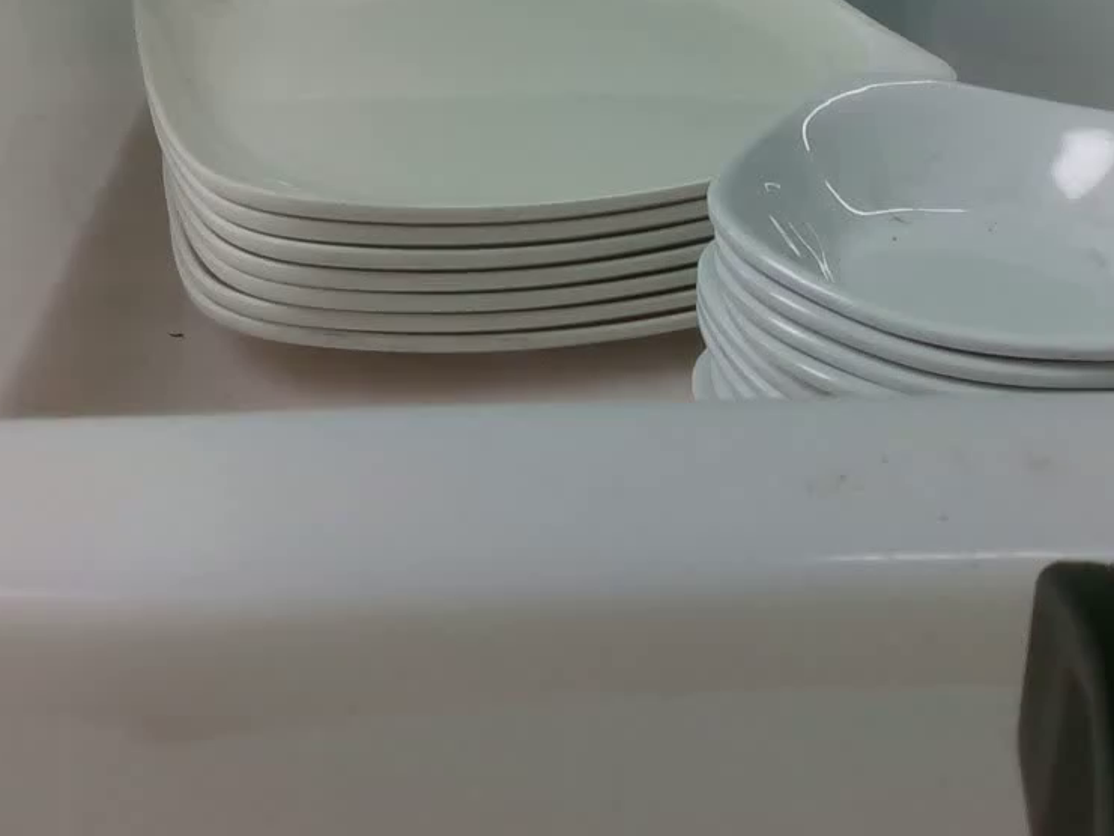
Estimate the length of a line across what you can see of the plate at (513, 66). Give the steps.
True size ≈ 23.5 cm
Edges: (147, 91), (889, 31)
Size in pixels = √((889 - 147)² + (91 - 31)²) = 744 px
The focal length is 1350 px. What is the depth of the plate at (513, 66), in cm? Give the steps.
Depth = focal length · true size / size in pixels = 1350 · 23.5 / 744 = 42.6 cm
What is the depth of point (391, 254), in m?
0.35
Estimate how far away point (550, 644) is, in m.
0.14
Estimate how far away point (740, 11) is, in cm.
49.4
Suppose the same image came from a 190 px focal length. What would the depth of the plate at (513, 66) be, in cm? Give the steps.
Depth = focal length · true size / size in pixels = 190 · 23.5 / 744 = 6.0 cm
